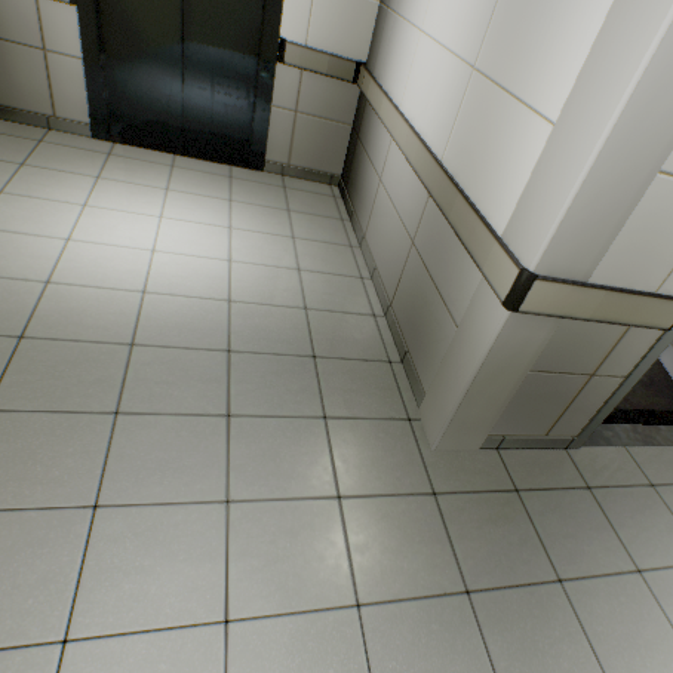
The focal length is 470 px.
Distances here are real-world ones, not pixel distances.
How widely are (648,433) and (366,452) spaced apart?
213 cm

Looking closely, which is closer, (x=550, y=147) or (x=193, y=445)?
(x=550, y=147)

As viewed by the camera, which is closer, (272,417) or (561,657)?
(561,657)

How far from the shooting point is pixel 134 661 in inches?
61.0

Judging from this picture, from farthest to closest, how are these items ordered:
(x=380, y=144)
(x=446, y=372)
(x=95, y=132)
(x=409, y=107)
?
(x=95, y=132) > (x=380, y=144) > (x=409, y=107) > (x=446, y=372)

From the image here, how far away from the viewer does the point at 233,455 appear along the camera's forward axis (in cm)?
227

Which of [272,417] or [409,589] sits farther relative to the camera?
[272,417]

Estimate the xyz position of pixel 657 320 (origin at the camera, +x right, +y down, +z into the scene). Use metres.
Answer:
(1.52, -0.07, 2.11)

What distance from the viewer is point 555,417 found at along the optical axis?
101 inches

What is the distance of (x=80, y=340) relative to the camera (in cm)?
266

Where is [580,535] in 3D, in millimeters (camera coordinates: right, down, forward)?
(1277, 1046, 2277)

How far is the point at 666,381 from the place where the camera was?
3664mm

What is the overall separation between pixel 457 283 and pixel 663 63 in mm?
1248

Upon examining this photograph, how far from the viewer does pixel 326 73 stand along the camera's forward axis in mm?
4534

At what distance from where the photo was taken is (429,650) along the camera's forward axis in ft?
5.64

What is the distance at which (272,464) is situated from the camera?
2269 millimetres

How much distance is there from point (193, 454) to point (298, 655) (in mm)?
991

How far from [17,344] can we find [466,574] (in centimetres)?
245

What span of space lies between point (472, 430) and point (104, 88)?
421 cm

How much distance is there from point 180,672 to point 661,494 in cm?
274

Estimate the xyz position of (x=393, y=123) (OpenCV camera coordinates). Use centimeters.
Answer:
(43, -151, 353)

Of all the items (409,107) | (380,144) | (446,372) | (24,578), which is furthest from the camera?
(380,144)

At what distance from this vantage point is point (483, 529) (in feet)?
7.21
